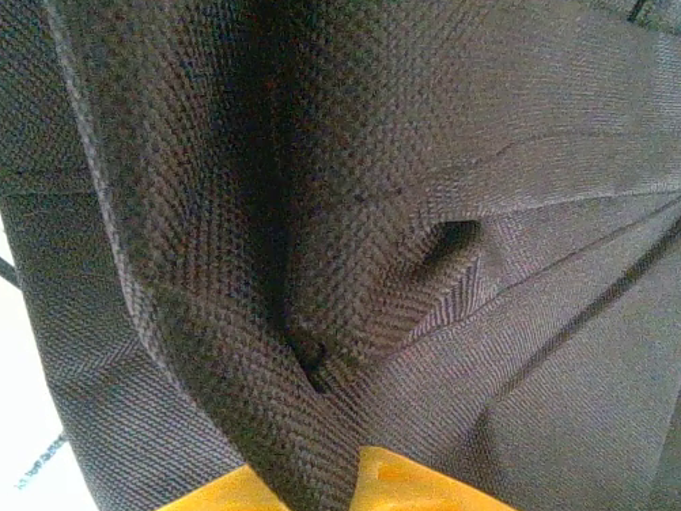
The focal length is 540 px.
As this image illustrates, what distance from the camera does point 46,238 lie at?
0.344 ft

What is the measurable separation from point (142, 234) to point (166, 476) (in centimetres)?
6.7

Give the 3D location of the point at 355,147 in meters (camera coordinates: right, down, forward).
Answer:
(0.002, -0.016, 0.079)

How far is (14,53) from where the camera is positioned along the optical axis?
3.75 inches

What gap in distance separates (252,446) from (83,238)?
2.39 inches

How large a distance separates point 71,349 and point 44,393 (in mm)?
50

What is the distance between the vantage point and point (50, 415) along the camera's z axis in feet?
0.485

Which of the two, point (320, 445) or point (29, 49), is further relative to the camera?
point (29, 49)

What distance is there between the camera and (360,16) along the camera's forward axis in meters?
0.074

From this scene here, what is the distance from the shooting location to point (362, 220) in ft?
0.265

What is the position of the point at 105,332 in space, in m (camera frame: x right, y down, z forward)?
(-0.048, 0.016, 0.107)

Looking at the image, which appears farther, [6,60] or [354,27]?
[6,60]

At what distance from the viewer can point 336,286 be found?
80mm

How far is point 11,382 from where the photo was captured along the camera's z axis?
0.457ft

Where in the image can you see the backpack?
(431,154)

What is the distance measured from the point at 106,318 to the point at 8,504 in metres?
0.084

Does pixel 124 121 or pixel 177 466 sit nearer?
pixel 124 121

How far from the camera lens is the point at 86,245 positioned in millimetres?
105
